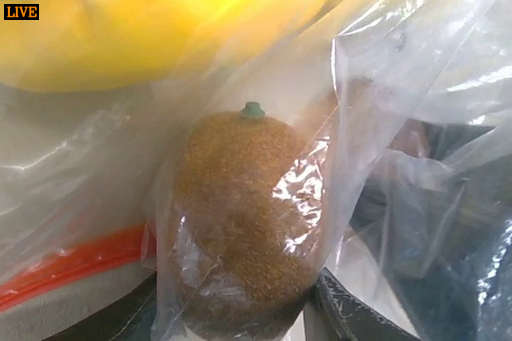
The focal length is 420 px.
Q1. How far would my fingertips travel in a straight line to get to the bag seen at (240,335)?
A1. The separation between the fingertips and the bag seen at (240,335) measures 3.7cm.

